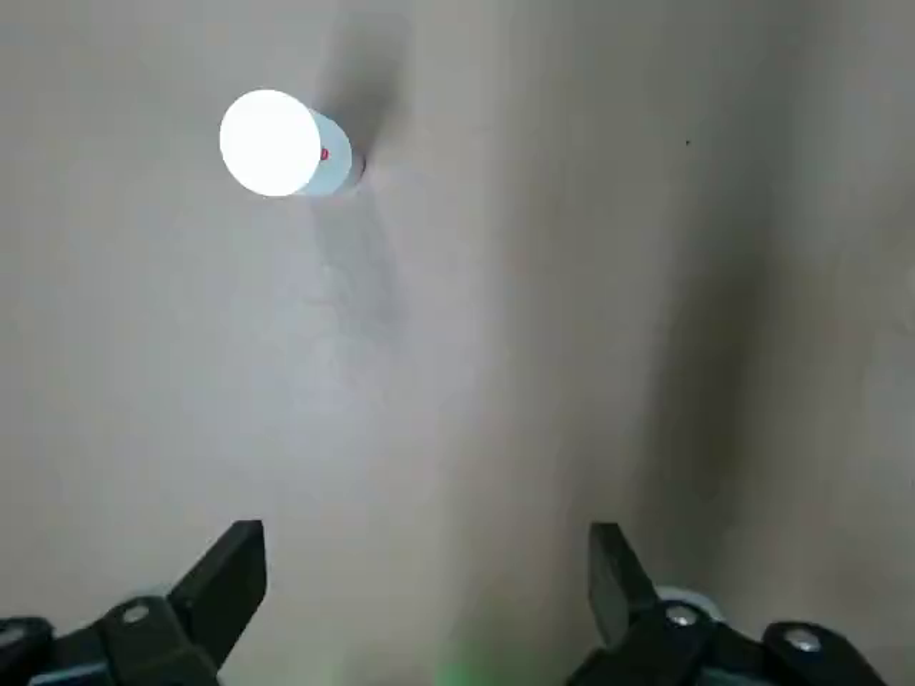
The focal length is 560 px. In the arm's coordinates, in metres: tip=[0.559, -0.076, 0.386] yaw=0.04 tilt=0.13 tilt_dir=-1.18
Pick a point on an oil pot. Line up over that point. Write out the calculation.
Oil pot: pixel (273, 145)
Going straight down, the gripper lands at: (439, 304)
Gap right in the picture ≈ -0.094 m
Gap up in the picture ≈ 0.126 m
Picture right, in the arm's axes = (cos(yaw), sin(yaw)) = (cos(0.04), sin(0.04)) = (0.999, 0.040)
Picture up, in the arm's axes = (-sin(yaw), cos(yaw)) = (-0.040, 0.999)
Move = gap right * picture right + gap up * picture up = -0.094 * (0.999, 0.040) + 0.126 * (-0.040, 0.999) = (-0.099, 0.122) m
Goal = tip + move = (0.559, -0.076) + (-0.099, 0.122) = (0.460, 0.046) m
Length of the move = sqrt((-0.099)^2 + 0.122^2) = 0.157 m
Lined up already (within 0.02 m)? 0.157 >= 0.02, so no
